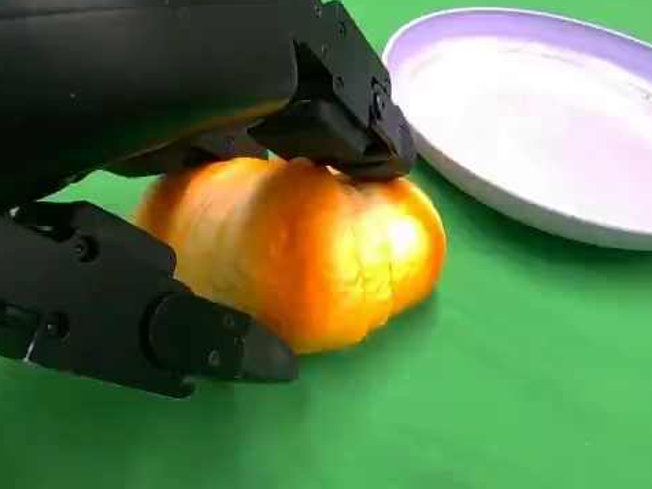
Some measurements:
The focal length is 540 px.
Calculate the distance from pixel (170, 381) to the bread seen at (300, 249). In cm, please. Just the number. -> 4.7
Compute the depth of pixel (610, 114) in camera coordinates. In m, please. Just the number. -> 0.285
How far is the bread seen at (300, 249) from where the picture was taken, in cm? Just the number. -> 13.3
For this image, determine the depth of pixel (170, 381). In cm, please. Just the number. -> 9.9
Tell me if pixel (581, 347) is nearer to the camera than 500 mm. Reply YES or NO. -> YES.
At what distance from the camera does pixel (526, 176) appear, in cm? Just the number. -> 24.1
